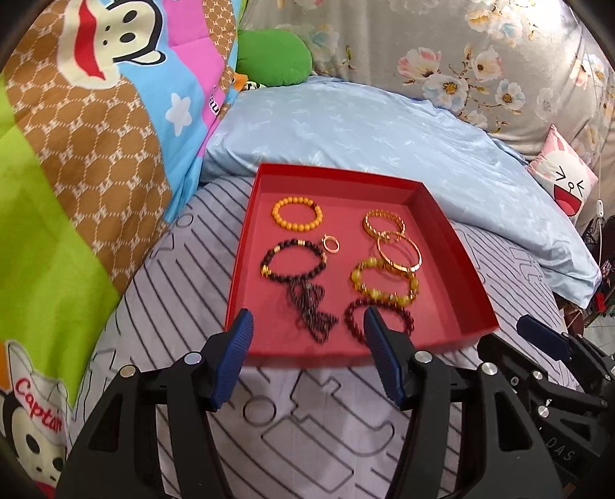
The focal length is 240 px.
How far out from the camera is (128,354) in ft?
0.505

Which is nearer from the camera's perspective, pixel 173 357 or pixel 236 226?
pixel 173 357

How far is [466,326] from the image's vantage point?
0.684 ft

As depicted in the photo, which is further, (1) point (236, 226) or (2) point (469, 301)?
(1) point (236, 226)

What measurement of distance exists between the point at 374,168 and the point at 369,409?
32.4cm

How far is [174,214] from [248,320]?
0.257m

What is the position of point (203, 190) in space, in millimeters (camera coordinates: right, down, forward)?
(-157, -90, 326)

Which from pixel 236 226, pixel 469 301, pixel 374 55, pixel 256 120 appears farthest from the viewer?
pixel 374 55

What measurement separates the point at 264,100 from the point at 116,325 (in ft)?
2.001

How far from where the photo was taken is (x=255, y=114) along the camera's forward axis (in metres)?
0.449

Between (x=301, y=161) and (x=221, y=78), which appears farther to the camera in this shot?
(x=221, y=78)

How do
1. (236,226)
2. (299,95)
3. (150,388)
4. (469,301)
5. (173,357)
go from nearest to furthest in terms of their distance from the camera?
(150,388) → (173,357) → (469,301) → (236,226) → (299,95)

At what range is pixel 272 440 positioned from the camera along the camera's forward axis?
0.135m

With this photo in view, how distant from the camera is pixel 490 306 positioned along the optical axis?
17.9 centimetres

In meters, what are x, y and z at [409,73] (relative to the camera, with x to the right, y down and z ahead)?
(0.442, -0.762, 0.746)

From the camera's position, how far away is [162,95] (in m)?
0.212

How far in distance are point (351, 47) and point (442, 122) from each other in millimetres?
488

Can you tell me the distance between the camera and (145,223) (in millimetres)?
227

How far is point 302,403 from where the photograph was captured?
0.521ft

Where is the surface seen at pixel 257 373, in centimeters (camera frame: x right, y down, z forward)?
(-4.1, 10.1, 17.2)

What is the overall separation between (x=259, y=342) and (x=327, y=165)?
261 mm

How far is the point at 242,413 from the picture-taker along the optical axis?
14.6 cm

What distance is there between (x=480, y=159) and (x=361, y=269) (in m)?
0.626
